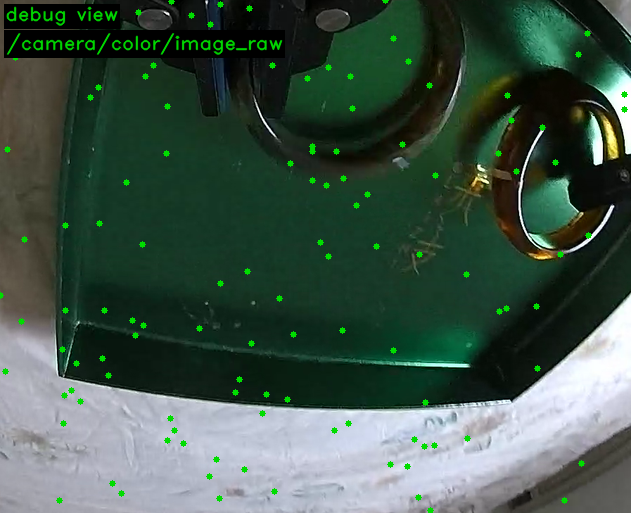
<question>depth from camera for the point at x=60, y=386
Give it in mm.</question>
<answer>229 mm.</answer>
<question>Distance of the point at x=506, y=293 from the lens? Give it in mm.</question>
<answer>242 mm.</answer>
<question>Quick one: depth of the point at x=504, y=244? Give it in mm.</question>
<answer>209 mm.</answer>
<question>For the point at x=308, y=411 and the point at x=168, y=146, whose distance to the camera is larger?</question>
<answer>The point at x=308, y=411.</answer>
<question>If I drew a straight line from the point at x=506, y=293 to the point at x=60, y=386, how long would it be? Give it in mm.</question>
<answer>276 mm.</answer>
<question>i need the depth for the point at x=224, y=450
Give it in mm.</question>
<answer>343 mm.</answer>
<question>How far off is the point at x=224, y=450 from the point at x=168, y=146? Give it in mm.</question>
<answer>292 mm.</answer>
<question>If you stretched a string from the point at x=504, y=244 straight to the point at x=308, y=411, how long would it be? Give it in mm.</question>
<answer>179 mm.</answer>
